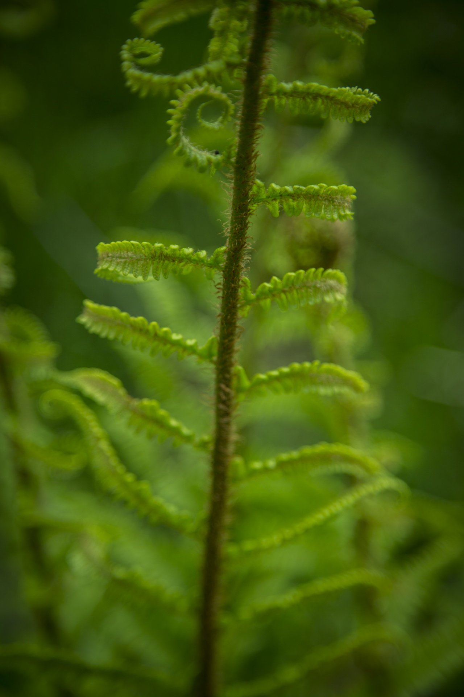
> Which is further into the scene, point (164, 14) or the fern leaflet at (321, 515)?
the fern leaflet at (321, 515)
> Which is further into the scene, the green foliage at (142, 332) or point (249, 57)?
the green foliage at (142, 332)
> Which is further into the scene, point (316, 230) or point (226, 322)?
point (316, 230)
